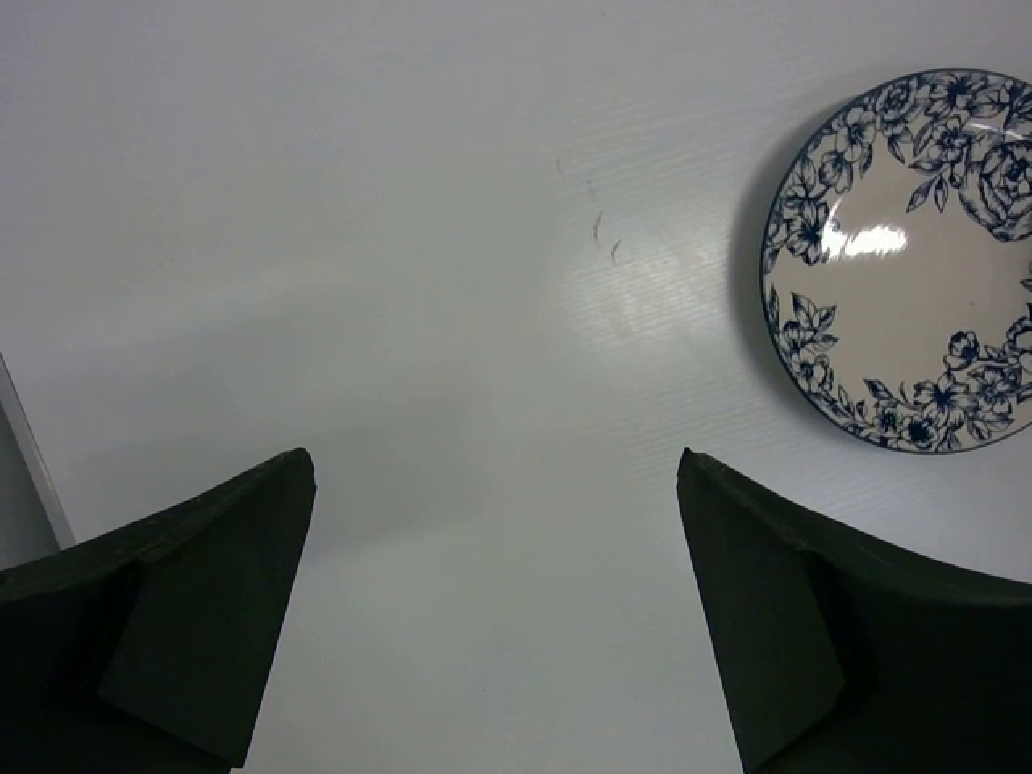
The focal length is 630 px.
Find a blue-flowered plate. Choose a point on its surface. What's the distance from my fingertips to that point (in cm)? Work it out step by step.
Where the fingertips would meet: pixel (493, 466), depth ≈ 14.9 cm
Blue-flowered plate: pixel (897, 273), depth ≈ 37.1 cm
Ahead = object depth − fingertip depth = 37.1 − 14.9 = 22.2 cm
Right of the fingertips ≈ 22.9 cm
Down from the fingertips ≈ -8.6 cm
Total distance = √(ahead² + right² + down²) = √(22.2² + 22.9² + (-8.6)²) = 33.0 cm
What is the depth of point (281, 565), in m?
0.131
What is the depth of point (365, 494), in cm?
37.4
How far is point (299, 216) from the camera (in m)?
0.355
